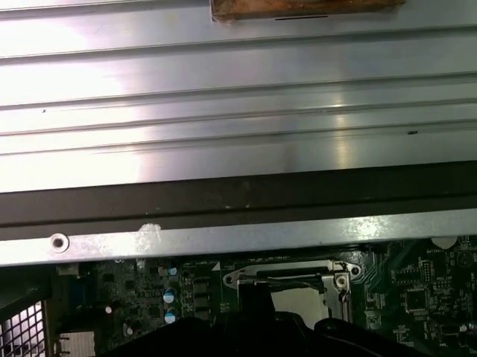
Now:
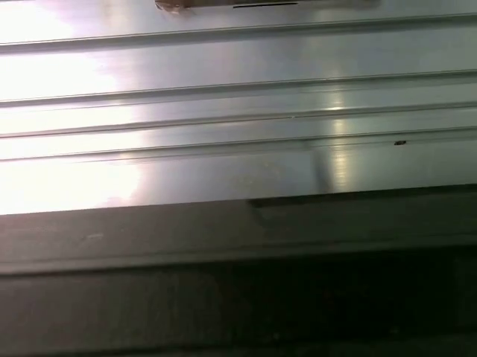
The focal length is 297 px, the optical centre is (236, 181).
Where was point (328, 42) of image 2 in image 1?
[351, 49]
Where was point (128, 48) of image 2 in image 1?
[186, 53]
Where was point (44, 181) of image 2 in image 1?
[115, 163]
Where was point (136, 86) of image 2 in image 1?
[193, 85]
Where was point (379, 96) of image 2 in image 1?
[392, 94]
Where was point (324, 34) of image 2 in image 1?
[348, 42]
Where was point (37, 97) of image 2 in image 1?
[111, 93]
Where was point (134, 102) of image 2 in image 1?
[190, 98]
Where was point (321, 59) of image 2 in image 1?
[345, 63]
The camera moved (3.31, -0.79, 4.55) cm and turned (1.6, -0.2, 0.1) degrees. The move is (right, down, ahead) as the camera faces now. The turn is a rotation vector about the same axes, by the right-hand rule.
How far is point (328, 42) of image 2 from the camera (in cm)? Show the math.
In image 1: (351, 49)
Lens distortion: small
Corrected for the turn = (351, 49) rotated by (-1.6, 0.2, -0.1) degrees = (351, 58)
Shift in x = 351 − 328 = 23 px
Pixels from centre = 351 − 236 = 115 px
Depth = (focal length × move right − pixels from centre × move ahead) / shift = (297 × 3.31 − 115 × 4.55) / 23 = (983.07 − 523.25) / 23 = 459.82 / 23 = 20.0 cm
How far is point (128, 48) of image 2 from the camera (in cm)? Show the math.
In image 1: (186, 53)
Lens distortion: small
Corrected for the turn = (186, 53) rotated by (-1.6, 0.2, -0.1) degrees = (187, 63)
Shift in x = 187 − 128 = 59 px
Pixels from centre = 187 − 236 = -49 px
Depth = (focal length × move right − pixels from centre × move ahead) / shift = (297 × 3.31 − (-49) × 4.55) / 59 = (983.07 − (-222.95)) / 59 = 1206.02 / 59 = 20.4 cm
